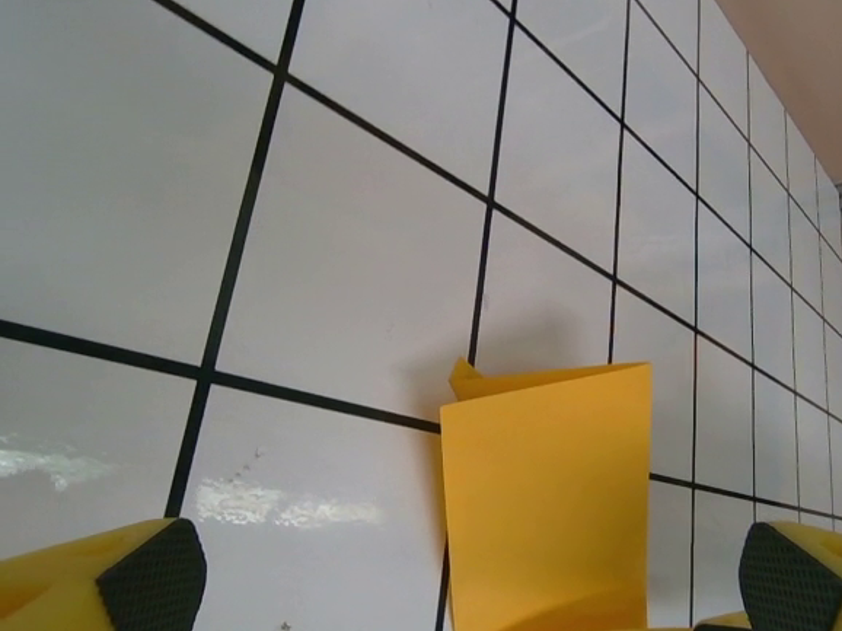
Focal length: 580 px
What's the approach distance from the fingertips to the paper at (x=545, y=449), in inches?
around 4.2 in
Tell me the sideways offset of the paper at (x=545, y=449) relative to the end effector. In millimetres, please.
29 mm right
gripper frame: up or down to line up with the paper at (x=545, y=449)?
down
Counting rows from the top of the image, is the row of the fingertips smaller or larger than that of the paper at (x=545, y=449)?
larger
